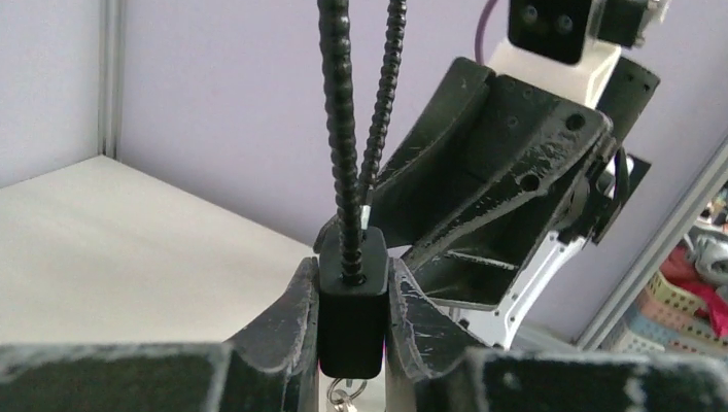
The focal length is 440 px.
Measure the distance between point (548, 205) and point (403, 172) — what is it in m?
0.07

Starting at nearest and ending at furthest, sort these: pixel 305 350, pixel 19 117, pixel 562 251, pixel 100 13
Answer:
pixel 305 350
pixel 562 251
pixel 19 117
pixel 100 13

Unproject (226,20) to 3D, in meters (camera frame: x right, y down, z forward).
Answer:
(-0.241, -0.324, 0.775)

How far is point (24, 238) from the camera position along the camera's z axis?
644 millimetres

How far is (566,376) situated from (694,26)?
29.53 inches

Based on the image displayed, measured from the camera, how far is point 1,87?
682 mm

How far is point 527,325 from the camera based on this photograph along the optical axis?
81.5cm

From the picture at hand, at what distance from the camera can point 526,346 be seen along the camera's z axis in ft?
2.55

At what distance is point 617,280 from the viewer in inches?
29.85

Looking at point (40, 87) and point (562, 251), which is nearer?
point (562, 251)

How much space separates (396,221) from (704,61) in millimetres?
634

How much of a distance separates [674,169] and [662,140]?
2.00 inches

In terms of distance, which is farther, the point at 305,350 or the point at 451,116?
the point at 451,116

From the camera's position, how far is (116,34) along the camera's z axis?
32.47 inches

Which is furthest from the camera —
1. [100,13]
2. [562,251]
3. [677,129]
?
[100,13]

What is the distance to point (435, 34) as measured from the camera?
0.69 metres

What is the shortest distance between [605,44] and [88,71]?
0.90 meters

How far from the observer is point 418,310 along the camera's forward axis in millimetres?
98

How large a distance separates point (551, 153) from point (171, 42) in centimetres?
81.5

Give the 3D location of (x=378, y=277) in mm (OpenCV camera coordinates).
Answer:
(4, 18, 114)

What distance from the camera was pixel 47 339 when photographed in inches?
20.28

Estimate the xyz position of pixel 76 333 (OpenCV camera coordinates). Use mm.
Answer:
(-351, 156, 534)

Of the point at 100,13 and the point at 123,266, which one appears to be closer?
the point at 123,266
